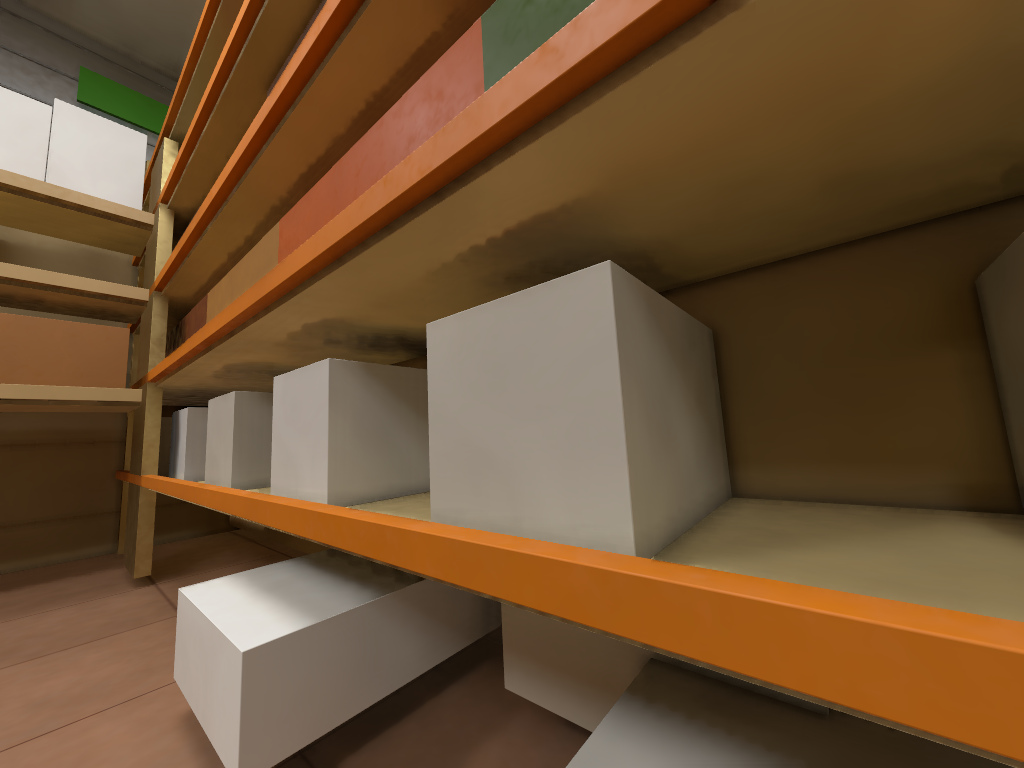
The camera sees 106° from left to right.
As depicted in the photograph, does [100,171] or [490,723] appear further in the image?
[100,171]

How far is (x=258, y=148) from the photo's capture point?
3.476 ft

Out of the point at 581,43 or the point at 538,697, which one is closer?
the point at 581,43

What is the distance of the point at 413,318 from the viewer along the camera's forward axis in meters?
1.038

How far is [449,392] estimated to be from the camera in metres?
0.644

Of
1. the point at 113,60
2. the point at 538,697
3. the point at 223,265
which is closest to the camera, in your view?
the point at 538,697

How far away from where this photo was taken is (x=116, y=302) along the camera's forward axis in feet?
6.097

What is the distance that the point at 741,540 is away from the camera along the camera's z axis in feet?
1.678

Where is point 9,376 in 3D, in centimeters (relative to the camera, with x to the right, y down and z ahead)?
(-210.4, -3.1, 161.7)

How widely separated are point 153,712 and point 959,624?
4.903 ft

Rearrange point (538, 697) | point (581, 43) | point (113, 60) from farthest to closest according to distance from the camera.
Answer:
point (113, 60), point (538, 697), point (581, 43)

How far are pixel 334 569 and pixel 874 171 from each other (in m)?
1.318

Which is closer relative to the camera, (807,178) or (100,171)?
(807,178)

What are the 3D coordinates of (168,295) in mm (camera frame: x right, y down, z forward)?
(-1763, -454, 1982)

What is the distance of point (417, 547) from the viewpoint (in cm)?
46.7

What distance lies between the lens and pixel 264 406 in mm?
1476

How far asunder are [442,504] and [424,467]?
49.8 centimetres

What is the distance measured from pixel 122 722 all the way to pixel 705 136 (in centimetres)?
163.9

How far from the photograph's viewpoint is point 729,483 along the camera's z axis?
0.804 meters

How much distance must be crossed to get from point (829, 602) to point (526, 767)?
0.796 m

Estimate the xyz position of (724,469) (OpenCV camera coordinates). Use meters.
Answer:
(0.432, 0.174, 0.785)

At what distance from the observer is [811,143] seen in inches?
17.82

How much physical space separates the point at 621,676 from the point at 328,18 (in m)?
1.320
